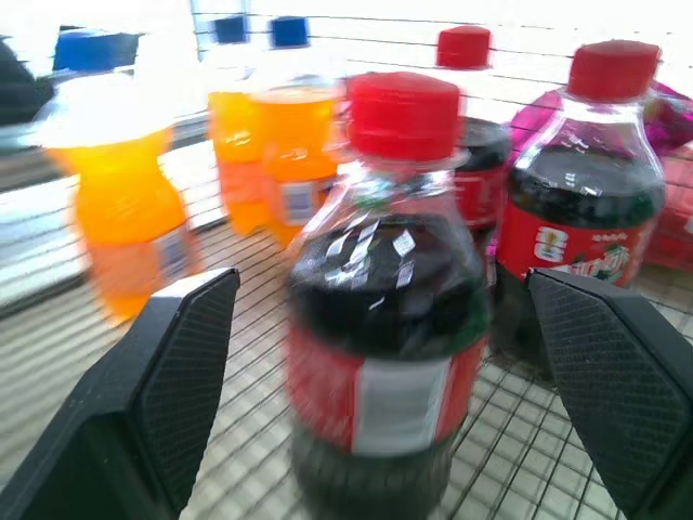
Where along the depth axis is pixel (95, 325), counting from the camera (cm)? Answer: 27
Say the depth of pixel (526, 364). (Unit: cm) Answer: 23
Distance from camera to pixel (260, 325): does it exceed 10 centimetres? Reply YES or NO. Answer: YES.
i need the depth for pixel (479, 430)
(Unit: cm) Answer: 20
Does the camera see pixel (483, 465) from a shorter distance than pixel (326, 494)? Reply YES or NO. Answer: NO.
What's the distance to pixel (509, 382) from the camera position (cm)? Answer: 22
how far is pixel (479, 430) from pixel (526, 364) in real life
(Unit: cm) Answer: 5
